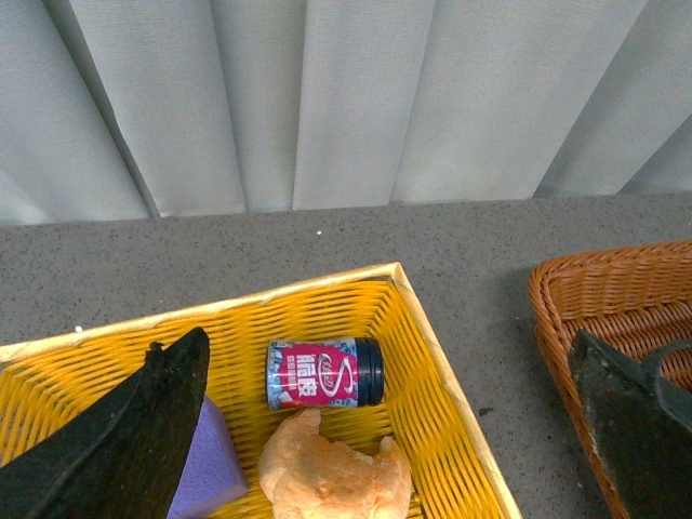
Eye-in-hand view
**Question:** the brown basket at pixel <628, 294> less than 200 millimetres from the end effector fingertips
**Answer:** no

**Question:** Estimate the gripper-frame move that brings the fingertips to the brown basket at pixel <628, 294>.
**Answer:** right: 241 millimetres, down: 144 millimetres, forward: 236 millimetres

